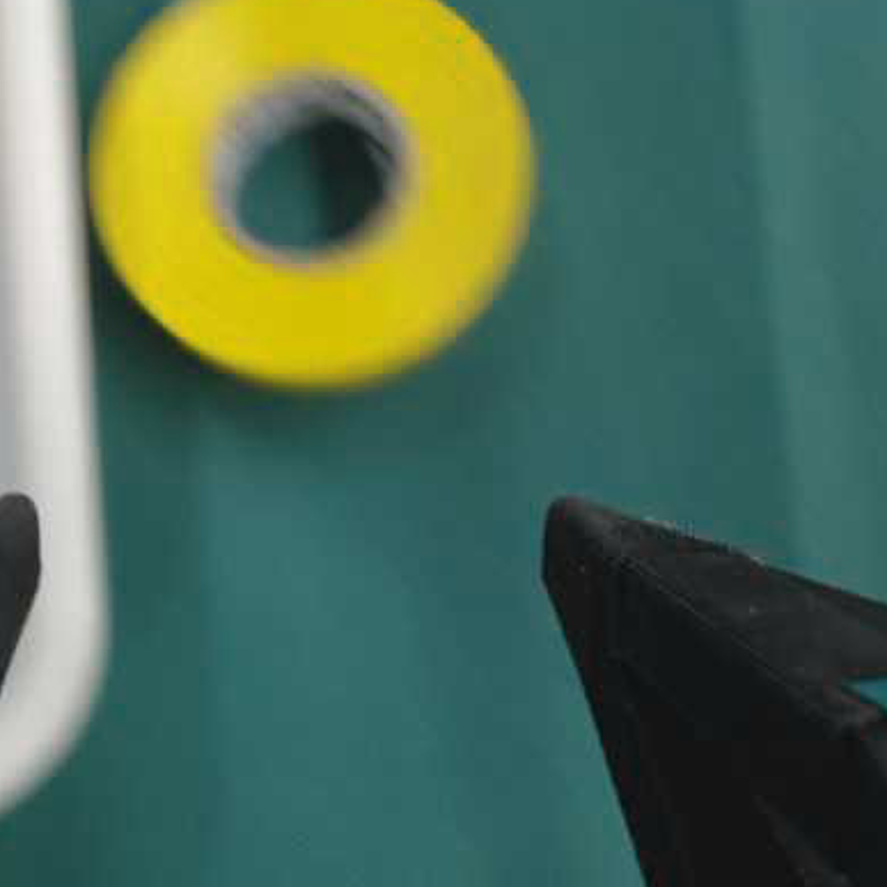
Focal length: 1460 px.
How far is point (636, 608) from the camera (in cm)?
13.4
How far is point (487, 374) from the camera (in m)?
0.261
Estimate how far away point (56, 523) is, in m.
0.218
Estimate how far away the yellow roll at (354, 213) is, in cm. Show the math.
True size ≈ 7.5 cm
Edges: (160, 19), (465, 324)
Size in pixels = √((465 - 160)² + (324 - 19)²) = 431 px
Depth = focal length × true size / size in pixels = 1460 × 7.5 / 431 = 25.4 cm
